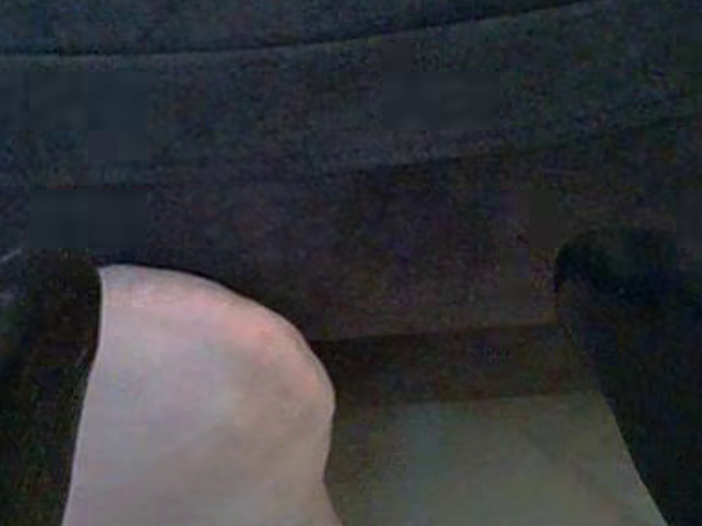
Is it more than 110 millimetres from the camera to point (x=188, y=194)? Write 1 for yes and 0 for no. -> 1
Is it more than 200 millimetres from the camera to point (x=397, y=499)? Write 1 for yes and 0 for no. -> 1
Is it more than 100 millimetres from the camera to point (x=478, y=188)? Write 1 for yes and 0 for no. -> 1
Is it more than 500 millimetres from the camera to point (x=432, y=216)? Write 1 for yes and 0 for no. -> 0
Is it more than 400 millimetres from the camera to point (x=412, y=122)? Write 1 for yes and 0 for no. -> 0
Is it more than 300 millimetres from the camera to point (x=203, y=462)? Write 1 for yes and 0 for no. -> 0
